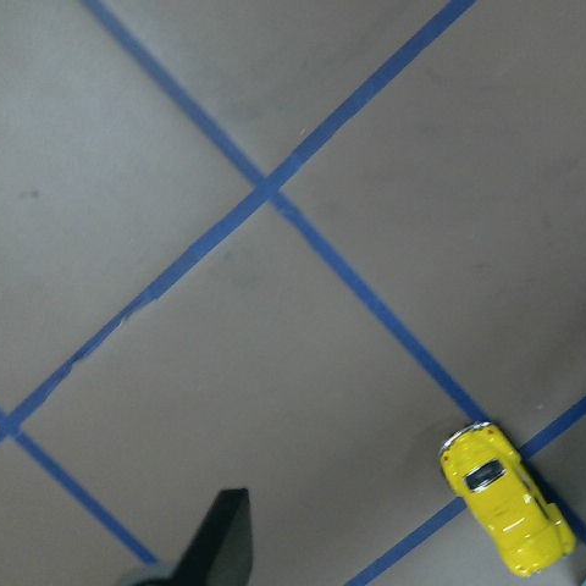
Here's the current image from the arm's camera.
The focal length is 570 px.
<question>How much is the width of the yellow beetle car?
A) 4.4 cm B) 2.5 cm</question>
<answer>A) 4.4 cm</answer>
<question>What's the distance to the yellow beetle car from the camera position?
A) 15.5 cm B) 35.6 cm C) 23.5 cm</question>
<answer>B) 35.6 cm</answer>
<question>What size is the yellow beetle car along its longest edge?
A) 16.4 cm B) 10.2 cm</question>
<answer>B) 10.2 cm</answer>
